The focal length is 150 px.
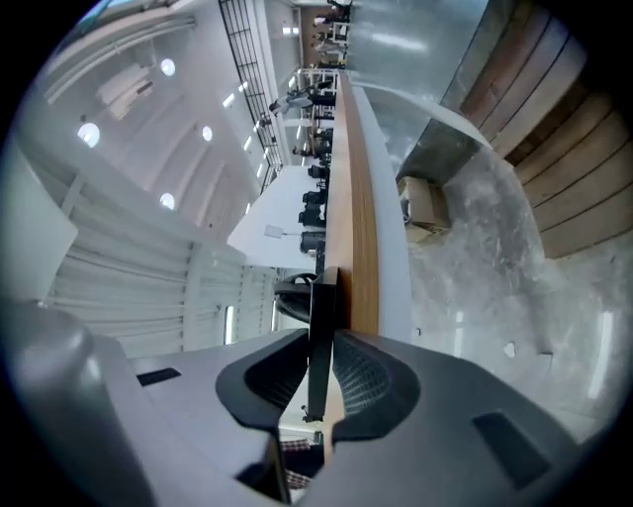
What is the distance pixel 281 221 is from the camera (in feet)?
13.161

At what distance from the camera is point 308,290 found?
0.648m

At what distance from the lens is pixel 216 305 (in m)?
2.768

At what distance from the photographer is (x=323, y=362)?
103 millimetres

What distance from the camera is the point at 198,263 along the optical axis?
81.78 inches

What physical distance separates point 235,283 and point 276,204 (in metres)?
2.492

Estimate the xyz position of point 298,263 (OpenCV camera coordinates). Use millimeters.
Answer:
(-538, 222, 3724)

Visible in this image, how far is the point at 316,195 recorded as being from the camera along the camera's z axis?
161.61 inches

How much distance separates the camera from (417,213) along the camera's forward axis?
719mm

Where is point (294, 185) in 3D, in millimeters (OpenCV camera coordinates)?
(-796, -2179, 4416)

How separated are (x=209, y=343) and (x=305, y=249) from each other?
306.4 cm

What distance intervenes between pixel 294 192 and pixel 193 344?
14.412 ft

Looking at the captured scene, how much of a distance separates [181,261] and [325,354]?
283.9 centimetres

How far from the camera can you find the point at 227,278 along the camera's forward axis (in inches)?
127.86

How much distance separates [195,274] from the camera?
2022 mm

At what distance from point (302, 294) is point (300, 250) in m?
3.206

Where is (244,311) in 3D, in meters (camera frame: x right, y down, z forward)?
(-2.174, 1.637, 3.942)
